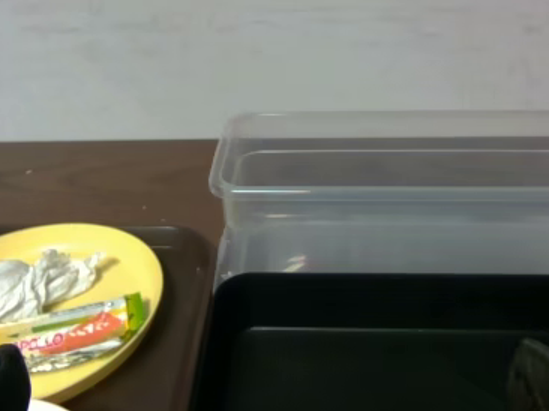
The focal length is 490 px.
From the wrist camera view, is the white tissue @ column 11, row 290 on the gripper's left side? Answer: Yes
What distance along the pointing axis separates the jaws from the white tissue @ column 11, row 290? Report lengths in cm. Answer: About 19.8 cm
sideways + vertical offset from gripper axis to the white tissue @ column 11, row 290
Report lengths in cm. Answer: 16.6 cm left, 11.3 cm down
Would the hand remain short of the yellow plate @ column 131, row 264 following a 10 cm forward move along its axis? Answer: Yes
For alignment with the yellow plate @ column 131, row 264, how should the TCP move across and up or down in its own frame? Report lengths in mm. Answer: 100 mm left, 125 mm down
